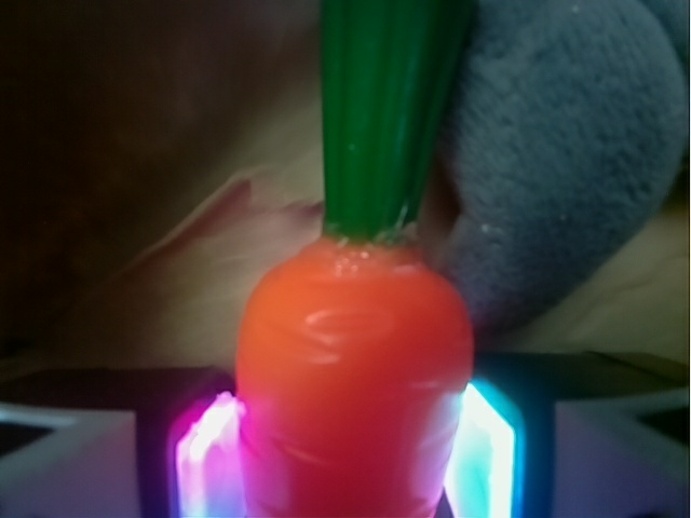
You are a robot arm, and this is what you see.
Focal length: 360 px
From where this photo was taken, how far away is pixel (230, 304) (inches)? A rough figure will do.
Maybe 3 inches.
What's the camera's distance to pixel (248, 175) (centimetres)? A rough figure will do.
Roughly 8 centimetres.
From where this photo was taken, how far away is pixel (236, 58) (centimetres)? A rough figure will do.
It's 7 centimetres away.
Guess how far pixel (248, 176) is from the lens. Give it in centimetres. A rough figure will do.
I'd say 8 centimetres.
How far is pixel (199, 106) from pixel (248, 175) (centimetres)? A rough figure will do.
That's roughly 2 centimetres.
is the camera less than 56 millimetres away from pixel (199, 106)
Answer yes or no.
no
